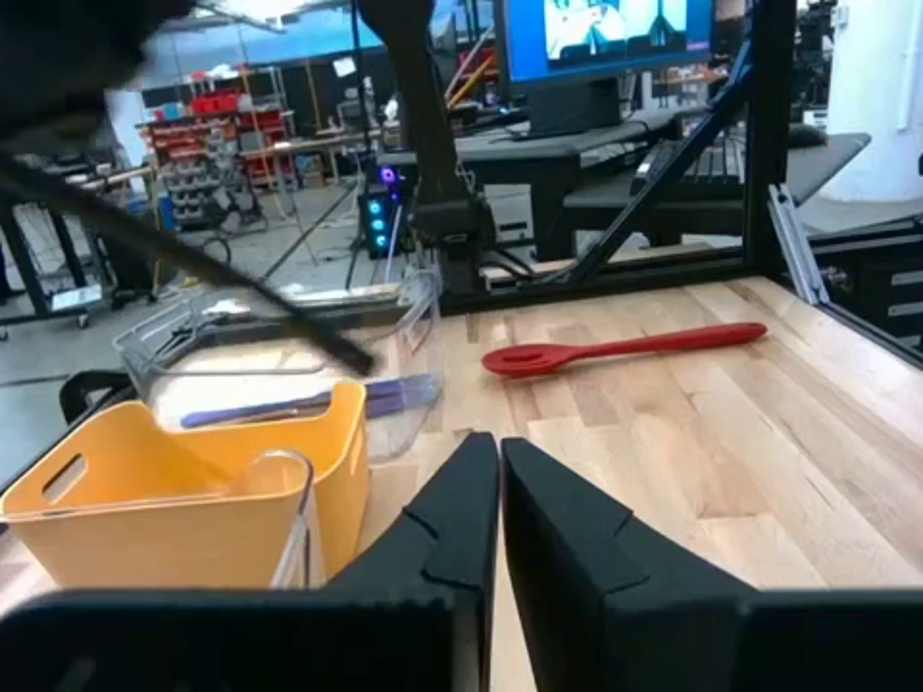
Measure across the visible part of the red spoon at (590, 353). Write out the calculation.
True span ≈ 24.6 cm
Edges: (483, 364), (758, 336)
Span in the image = sqrt((758 - 483)^2 + (364 - 336)^2) = 276 px
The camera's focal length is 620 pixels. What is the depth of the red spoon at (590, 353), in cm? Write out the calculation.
Depth = focal length * true span / span in the image = 620 * 24.6 / 276 = 55.3 cm
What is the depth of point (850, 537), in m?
0.337
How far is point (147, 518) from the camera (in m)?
0.323
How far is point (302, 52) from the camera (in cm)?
374.6
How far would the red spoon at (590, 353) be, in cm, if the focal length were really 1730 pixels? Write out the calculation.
Depth = focal length * true span / span in the image = 1730 * 24.6 / 276 = 154.2 cm
